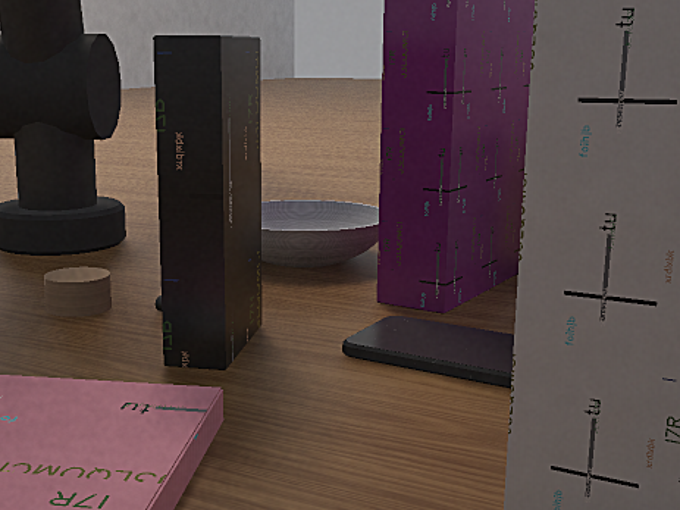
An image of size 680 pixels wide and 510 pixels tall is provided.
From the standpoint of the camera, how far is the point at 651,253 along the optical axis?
0.294 meters

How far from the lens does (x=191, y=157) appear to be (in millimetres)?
476

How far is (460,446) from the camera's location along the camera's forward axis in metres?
0.411

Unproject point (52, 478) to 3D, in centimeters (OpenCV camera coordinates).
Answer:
(-10.6, 8.2, 33.3)

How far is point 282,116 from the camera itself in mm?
2365

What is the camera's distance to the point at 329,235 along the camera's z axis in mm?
698

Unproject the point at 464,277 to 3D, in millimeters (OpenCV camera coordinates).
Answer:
(84, 15, 637)

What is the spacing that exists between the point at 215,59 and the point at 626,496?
11.06 inches

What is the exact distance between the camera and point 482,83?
2.037 feet

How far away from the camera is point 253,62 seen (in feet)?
1.739

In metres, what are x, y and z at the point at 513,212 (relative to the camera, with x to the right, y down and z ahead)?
(0.128, -0.031, 0.701)

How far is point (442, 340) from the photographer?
0.533 m

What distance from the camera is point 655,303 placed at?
0.972ft
